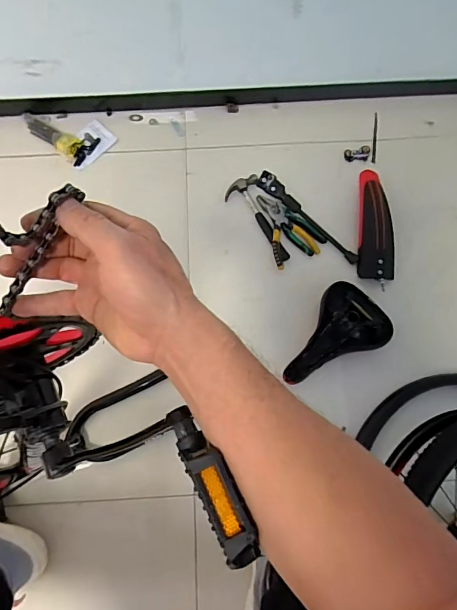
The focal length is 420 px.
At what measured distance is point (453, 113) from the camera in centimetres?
97.3

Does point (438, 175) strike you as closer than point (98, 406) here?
No

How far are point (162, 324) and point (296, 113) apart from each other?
968 mm

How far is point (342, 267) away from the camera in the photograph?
927 millimetres

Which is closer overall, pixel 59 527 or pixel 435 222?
pixel 59 527

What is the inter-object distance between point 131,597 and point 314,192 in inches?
36.36

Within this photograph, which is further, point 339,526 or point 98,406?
point 98,406

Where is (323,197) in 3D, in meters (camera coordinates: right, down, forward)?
(0.227, -0.256, 1.001)

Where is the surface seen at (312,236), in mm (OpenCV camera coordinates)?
(192, -155, 956)

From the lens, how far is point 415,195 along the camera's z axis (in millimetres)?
1077

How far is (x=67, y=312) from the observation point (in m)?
0.334

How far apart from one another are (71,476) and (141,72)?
90.6cm

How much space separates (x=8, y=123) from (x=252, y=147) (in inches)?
24.19

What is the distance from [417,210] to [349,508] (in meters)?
1.013

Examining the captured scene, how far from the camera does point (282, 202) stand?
959 mm

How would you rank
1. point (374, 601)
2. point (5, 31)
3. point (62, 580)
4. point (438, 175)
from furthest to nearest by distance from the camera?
point (438, 175) → point (5, 31) → point (62, 580) → point (374, 601)

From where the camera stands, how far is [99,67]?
38.35 inches

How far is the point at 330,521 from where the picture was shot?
23.9 centimetres

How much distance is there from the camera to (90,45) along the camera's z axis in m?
0.938

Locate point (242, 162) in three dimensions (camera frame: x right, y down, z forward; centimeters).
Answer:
(3.3, -33.9, 100.2)

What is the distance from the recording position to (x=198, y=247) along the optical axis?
95.5 centimetres

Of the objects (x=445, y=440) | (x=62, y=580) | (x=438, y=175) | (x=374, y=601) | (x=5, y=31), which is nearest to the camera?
(x=374, y=601)

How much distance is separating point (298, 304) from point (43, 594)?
2.392 ft
